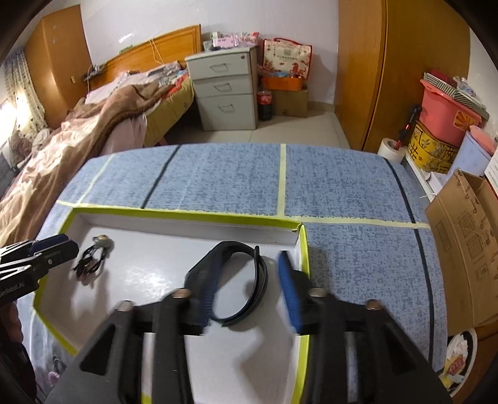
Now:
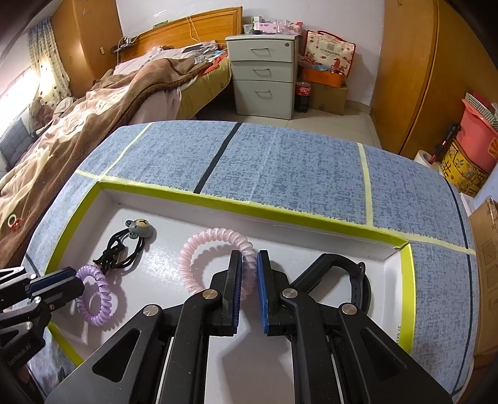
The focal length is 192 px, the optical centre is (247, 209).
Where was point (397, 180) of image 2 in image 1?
[318, 171]
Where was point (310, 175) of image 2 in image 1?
[227, 181]
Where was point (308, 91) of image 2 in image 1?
[269, 99]
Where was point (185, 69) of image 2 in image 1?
[150, 93]
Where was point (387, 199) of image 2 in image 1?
[303, 189]
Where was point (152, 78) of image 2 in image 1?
[118, 107]
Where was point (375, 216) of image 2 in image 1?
[287, 206]
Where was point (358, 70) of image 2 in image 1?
[318, 71]
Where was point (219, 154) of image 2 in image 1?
[160, 175]
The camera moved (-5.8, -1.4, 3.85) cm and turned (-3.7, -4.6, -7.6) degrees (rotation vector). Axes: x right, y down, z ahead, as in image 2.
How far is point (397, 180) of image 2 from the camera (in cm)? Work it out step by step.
In image 1: (318, 171)
Lens distortion: too large to triangulate
Depth ≈ 16.0 cm
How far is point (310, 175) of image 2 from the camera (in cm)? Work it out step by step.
In image 1: (227, 181)
Lens distortion: small
Corrected for the turn = (227, 181) rotated by (3.7, 4.6, 7.6) degrees = (247, 167)
Parallax in x = 247 - 310 = -63 px
Pixels from centre = 247 - 247 = 0 px
Depth = (focal length * move right - pixels from centre * move ahead) / parallax = (192 * (-5.8) - 0 * 3.85) / (-63) = (-1113.6 - 0) / (-63) = -1113.6 / (-63) = 17.7 cm
